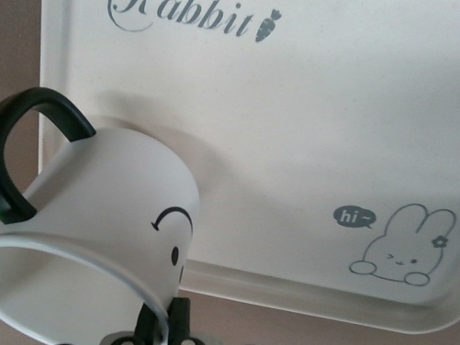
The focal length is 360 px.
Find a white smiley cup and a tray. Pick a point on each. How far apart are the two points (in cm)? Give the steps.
White smiley cup: at (88, 247), depth ≈ 12.0 cm
Tray: at (315, 97), depth ≈ 19.6 cm
Offset in the image plane ≈ 12.6 cm
Depth offset = 19.6 − 12.0 = 7.6 cm
Total distance = √(offset in the image plane² + depth offset²) = √(12.6² + 7.6²) = 14.7 cm
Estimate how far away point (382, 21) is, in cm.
17.7
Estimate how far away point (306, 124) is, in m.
0.204
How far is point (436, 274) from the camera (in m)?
0.248
